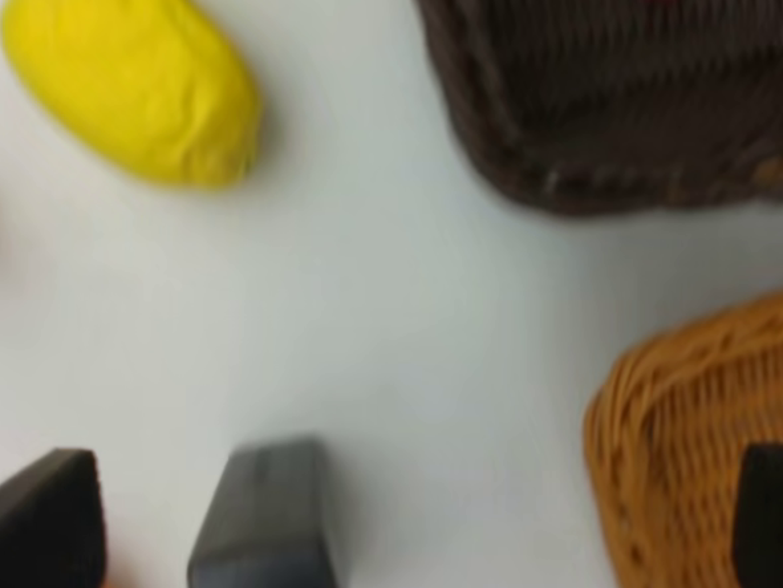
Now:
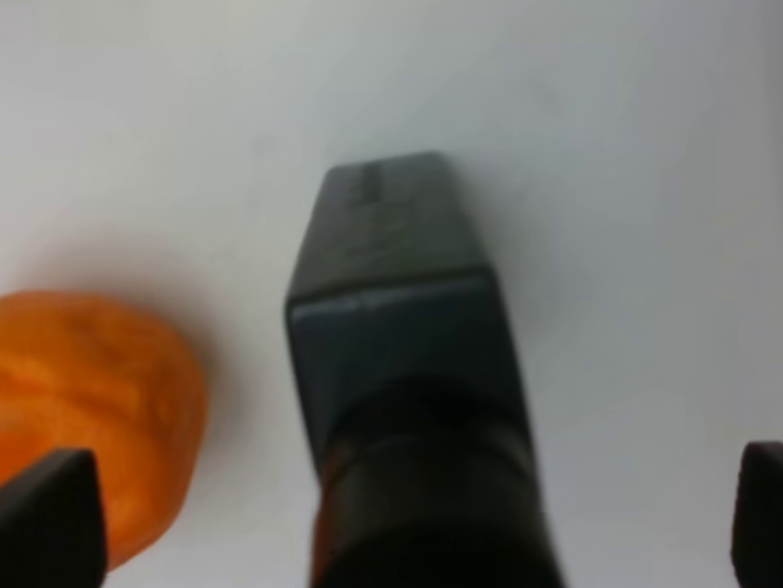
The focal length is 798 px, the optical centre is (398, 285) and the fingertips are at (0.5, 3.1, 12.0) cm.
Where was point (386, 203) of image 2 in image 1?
[270, 483]
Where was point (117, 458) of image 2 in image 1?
out of view
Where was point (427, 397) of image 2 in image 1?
out of view
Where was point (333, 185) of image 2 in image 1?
[235, 466]
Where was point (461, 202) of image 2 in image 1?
[321, 480]
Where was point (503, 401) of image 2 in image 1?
out of view
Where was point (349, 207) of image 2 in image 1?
[244, 485]
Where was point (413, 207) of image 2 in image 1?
[287, 488]
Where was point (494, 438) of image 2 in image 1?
out of view
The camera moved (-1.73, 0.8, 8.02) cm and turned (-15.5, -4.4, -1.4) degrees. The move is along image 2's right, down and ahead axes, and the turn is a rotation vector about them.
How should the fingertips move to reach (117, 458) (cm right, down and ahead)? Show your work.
Same point in image 1: out of view, so can't triangulate
Depth by eye ≈ 17.8 cm
Right of the camera = (x − centre x) × depth ÷ focal length = (117 − 398) × 17.8 ÷ 798 = -6.3 cm
Down from the camera = (y − centre y) × depth ÷ focal length = (458 − 285) × 17.8 ÷ 798 = 3.9 cm
Offset = (right, down, depth) − fingertips = (-6.3, 3.9, 17.8) − (0.5, 3.1, 12.0) = (-6.8, 0.8, 5.8) cm
Would closing now pinch that exact spot? no
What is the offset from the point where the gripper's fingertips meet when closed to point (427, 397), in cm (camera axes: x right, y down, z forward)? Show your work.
Same point in image 1: out of view, so can't triangulate
Depth by eye ≈ 11.7 cm
Right of the camera = (x − centre x) × depth ÷ focal length = (427 − 398) × 11.7 ÷ 798 = 0.4 cm
Down from the camera = (y − centre y) × depth ÷ focal length = (397 − 285) × 11.7 ÷ 798 = 1.6 cm
Offset = (right, down, depth) − fingertips = (0.4, 1.6, 11.7) − (0.5, 3.1, 12.0) = (-0.1, -1.5, -0.3) cm
Would closing now pinch that exact spot? maybe
